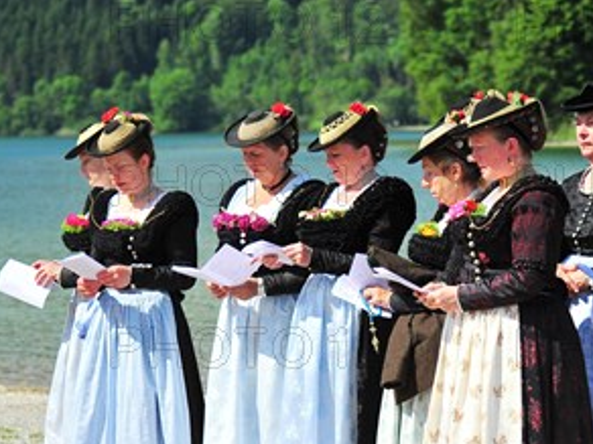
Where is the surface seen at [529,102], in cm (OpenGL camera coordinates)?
(94, 48, -760)

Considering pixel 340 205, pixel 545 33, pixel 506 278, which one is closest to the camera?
pixel 506 278

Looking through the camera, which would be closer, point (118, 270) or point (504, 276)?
point (504, 276)

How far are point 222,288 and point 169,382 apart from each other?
563 millimetres

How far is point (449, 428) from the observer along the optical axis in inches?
298

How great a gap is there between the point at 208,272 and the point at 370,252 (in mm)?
823

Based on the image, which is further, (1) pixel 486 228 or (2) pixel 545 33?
(2) pixel 545 33

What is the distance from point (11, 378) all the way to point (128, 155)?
10.7 meters

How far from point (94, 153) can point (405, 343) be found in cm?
249

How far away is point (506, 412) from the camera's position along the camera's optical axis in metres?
7.42

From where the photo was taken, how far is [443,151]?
7999mm

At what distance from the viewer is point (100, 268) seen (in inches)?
363

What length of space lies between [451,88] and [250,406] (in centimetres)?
6478

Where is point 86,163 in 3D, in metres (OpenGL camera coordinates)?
(-1.15, 0.32, -10.27)

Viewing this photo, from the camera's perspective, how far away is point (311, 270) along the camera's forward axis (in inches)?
348

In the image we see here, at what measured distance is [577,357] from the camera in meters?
7.50

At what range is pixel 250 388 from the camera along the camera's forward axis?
9.18 meters

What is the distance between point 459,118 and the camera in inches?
308

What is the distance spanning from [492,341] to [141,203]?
262 cm

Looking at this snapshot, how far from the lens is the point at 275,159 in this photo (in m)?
9.22

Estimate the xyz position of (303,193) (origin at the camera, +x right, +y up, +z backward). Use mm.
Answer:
(35, 138, -9145)

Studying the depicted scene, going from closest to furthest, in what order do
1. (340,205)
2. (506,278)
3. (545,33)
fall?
(506,278) → (340,205) → (545,33)

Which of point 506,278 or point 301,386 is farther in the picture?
point 301,386
